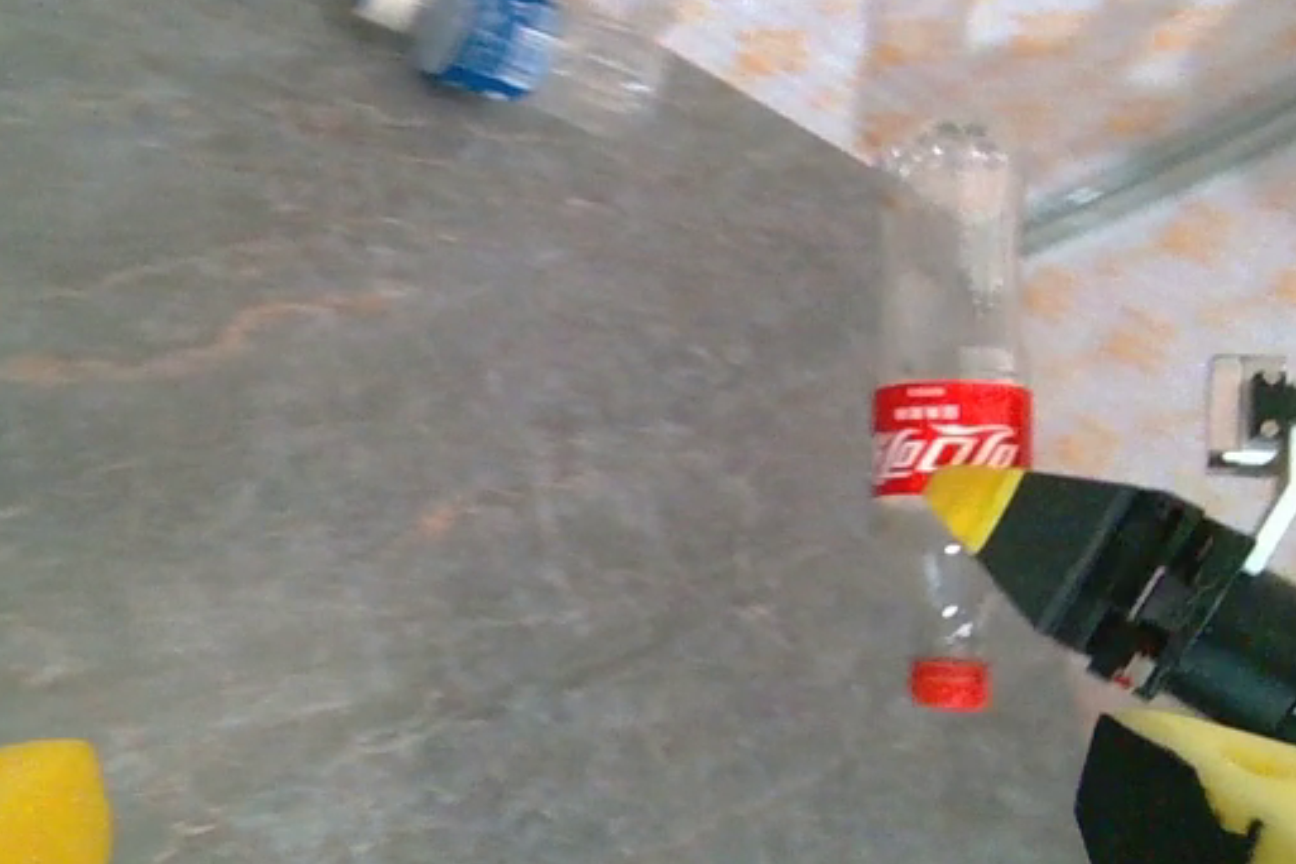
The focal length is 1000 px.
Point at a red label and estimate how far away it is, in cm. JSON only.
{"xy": [933, 425], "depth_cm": 38.5}
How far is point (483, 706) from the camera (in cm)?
41.0
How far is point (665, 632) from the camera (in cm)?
49.0
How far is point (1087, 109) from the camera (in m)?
0.752
